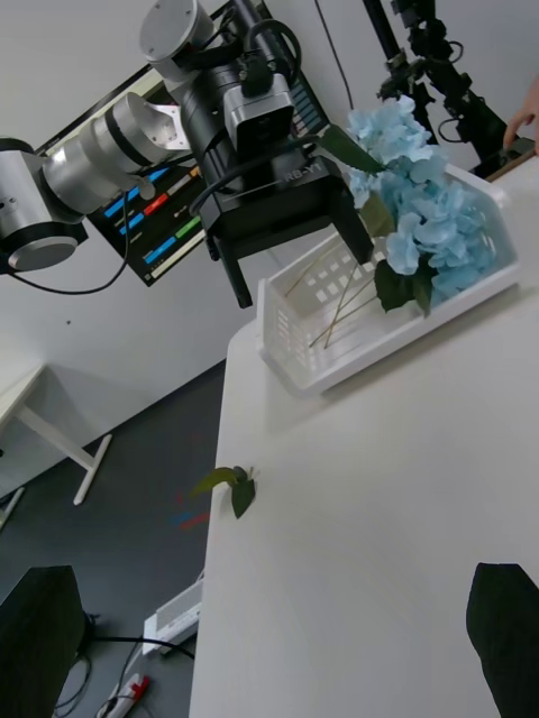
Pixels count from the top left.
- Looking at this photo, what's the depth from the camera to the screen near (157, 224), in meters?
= 1.789
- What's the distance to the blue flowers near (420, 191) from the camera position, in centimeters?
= 55.5
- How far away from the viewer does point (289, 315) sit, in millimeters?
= 798
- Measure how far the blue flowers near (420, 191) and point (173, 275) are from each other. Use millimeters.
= 2061
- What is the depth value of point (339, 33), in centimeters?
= 182.9
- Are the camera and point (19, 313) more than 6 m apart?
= no
